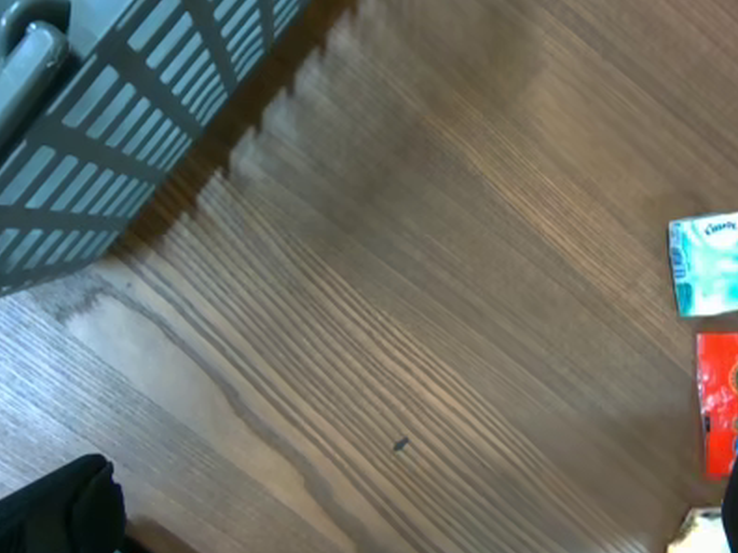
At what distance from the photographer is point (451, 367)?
0.441m

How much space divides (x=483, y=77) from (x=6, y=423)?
412mm

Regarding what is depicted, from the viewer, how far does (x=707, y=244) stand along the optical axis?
41.7 centimetres

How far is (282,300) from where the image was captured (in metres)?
0.437

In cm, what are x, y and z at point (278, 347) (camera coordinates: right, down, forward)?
(-6.3, 5.0, 43.7)

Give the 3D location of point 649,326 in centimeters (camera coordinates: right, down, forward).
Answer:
(21.5, 3.9, 44.5)

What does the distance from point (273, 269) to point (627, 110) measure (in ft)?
0.948

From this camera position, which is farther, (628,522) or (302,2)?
(628,522)

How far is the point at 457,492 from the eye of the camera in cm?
44.3

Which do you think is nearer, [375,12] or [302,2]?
[302,2]

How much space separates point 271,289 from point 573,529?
0.948ft

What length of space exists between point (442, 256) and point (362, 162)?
8.8cm

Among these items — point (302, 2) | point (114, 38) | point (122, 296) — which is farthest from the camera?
point (122, 296)

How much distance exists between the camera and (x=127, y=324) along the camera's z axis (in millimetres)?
433

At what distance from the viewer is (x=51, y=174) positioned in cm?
23.9

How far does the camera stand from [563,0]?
1.441 ft

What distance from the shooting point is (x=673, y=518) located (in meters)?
0.448

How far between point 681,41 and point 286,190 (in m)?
0.321

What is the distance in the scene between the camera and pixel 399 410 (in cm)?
44.0

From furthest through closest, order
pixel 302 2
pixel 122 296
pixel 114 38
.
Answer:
pixel 122 296 → pixel 302 2 → pixel 114 38

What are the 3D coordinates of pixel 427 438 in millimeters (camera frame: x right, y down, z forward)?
(44, 119, 441)

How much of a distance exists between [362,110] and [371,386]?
0.199 meters
